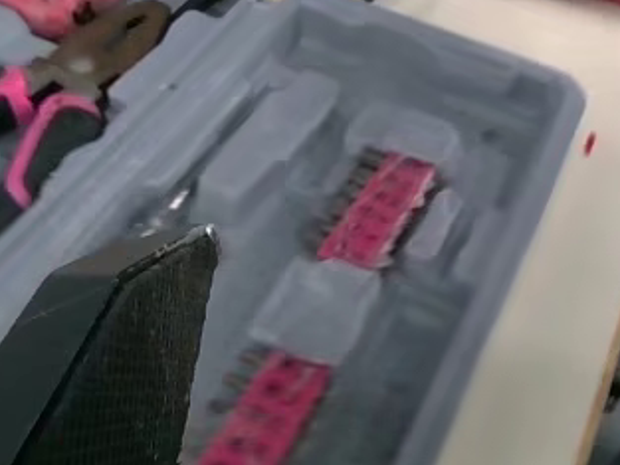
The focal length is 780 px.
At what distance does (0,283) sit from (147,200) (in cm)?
4.6

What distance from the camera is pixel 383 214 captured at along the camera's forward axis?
0.23 m

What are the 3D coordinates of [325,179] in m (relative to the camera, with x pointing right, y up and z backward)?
(0.005, 0.017, -0.248)

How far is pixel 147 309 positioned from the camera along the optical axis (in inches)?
3.20

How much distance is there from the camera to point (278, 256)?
9.11 inches

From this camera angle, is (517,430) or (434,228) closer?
(517,430)

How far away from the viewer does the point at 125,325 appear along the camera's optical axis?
0.249 ft

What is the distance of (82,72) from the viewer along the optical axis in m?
0.27

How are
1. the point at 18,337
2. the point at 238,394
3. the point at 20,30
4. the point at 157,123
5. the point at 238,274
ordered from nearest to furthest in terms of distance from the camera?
1. the point at 18,337
2. the point at 238,394
3. the point at 238,274
4. the point at 157,123
5. the point at 20,30

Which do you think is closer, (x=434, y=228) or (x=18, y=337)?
(x=18, y=337)

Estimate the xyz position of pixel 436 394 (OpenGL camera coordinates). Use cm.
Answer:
(3.3, -4.2, -20.3)

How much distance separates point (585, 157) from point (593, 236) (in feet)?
0.12

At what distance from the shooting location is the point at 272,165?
0.817ft

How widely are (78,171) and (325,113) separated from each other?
80 millimetres

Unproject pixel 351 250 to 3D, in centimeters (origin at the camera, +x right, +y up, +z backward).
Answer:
(1.2, -0.5, -22.6)

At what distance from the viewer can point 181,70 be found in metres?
0.27

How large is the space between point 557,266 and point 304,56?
0.390ft

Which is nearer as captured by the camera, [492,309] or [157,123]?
[492,309]

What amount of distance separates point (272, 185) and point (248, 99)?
0.04m

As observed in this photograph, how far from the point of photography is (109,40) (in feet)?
0.93

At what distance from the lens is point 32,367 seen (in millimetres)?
67

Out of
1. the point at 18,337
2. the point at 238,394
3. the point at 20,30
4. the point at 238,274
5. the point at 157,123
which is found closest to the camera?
the point at 18,337

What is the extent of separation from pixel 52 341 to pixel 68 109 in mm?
202
